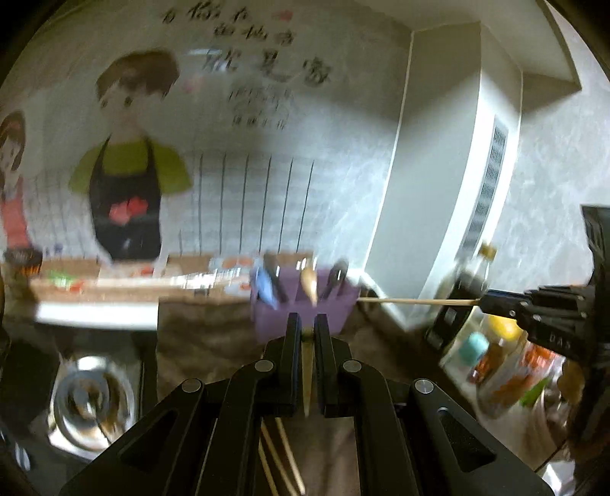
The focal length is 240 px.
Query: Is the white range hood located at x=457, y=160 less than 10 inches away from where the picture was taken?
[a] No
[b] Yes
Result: a
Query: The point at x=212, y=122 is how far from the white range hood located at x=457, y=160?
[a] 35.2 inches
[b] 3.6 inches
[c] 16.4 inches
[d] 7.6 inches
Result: c
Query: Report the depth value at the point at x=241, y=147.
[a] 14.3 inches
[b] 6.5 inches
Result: a
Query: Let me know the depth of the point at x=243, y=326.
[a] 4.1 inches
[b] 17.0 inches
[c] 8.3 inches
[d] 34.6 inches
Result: b
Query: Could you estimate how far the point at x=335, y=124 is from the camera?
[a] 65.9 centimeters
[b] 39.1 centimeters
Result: b
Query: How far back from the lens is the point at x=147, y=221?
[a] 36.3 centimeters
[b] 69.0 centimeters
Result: a
